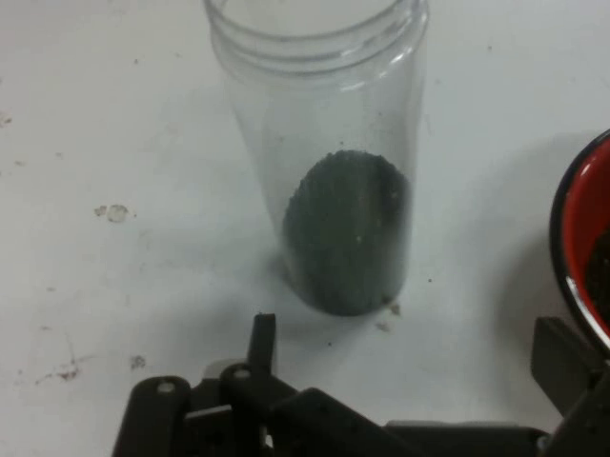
**Looking at this photo, what's the depth of the point at (413, 319)?**
0.287 m

**Looking at this photo, what's the depth of the point at (94, 294)?**
0.317 m

**Looking at this photo, what's the depth of the point at (564, 203)?**
0.240 m

**Looking at this photo, what's the depth of the point at (358, 391)?**
0.272 m

**Looking at this photo, what's the depth of the point at (476, 224)?**
0.311 m

**Looking at this photo, what's the depth of the point at (218, 222)?**
0.332 m

